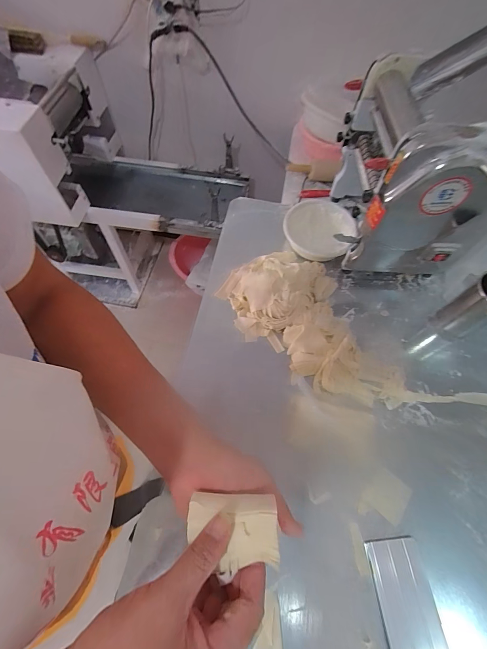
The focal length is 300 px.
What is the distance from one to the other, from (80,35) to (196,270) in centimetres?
89.6

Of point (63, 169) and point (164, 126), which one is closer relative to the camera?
point (63, 169)

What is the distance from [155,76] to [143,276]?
95.2cm

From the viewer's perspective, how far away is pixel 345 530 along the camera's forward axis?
53.9cm

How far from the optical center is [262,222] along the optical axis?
3.013 ft

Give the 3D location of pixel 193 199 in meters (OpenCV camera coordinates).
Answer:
(-0.229, -0.572, 1.370)

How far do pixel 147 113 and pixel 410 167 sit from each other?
113.4 centimetres

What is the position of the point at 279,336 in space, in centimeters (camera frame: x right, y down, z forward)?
(8.5, 3.0, 71.1)

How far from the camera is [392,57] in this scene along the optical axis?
0.616m

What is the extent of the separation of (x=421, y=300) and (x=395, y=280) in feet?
0.268

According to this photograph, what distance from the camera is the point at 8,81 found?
1020 millimetres

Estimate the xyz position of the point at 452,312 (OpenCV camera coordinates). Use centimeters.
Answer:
(49.3, -2.9, 70.7)

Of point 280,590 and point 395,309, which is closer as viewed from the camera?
point 280,590

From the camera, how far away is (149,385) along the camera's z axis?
1.056ft

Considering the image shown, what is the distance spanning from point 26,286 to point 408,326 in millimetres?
779

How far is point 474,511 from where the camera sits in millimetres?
563

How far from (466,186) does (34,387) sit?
675 mm

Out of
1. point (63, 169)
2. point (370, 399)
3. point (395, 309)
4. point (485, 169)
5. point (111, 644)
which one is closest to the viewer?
point (111, 644)

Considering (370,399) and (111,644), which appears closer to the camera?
(111,644)

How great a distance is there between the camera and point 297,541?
0.536 meters

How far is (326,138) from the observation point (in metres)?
1.006

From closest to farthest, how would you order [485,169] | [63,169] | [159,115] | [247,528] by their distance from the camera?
1. [247,528]
2. [485,169]
3. [63,169]
4. [159,115]

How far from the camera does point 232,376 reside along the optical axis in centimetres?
67.2
